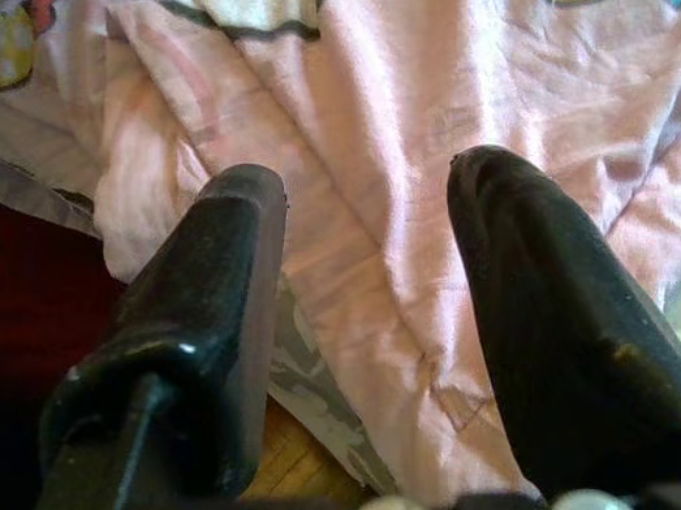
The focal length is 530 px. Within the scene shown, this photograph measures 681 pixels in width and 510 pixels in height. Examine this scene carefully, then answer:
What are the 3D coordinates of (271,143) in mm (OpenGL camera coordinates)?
(-37, 60, -283)

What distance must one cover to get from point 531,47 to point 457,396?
19.4 centimetres

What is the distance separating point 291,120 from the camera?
282mm

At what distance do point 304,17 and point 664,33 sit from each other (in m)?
0.201

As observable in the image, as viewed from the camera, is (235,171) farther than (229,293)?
Yes

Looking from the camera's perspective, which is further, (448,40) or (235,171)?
(448,40)

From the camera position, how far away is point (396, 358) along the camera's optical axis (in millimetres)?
246

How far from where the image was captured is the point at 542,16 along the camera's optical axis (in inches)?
11.31

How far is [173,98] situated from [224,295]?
0.266 meters

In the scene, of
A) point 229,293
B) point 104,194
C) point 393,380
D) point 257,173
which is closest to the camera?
point 229,293

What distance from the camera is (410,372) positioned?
0.242 m

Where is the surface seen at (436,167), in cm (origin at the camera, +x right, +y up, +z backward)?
(4.8, 4.4, -26.0)

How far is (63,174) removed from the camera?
0.373 meters

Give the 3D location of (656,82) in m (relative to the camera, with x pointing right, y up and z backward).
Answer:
(0.169, 0.092, -0.269)

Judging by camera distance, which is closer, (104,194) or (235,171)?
(235,171)

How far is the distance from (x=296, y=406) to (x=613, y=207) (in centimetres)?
29.3

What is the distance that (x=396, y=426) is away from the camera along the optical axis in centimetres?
24.3

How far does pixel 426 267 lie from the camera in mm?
248

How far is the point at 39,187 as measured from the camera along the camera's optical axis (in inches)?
16.52

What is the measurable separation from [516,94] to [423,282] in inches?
4.63

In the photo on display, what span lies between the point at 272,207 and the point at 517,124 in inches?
8.82

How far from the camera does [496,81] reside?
0.275 meters

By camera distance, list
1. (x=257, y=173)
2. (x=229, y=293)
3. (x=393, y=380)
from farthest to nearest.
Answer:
(x=393, y=380)
(x=257, y=173)
(x=229, y=293)
